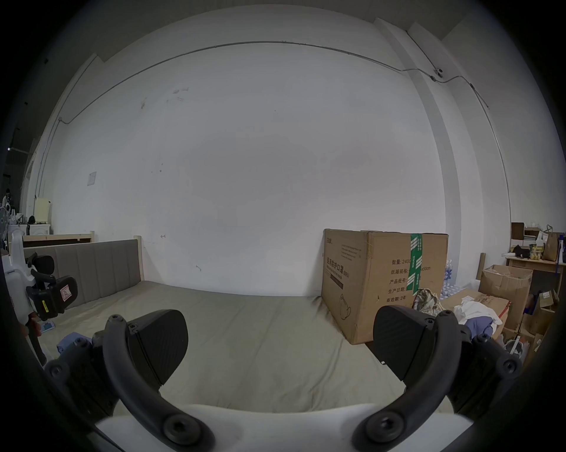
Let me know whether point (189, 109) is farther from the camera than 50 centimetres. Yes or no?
yes

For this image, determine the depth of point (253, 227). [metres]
1.160 metres

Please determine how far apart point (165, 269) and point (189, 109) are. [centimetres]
144.2 centimetres

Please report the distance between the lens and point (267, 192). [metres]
1.162 metres

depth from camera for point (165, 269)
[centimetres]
113.1 centimetres

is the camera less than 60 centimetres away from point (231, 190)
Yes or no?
no

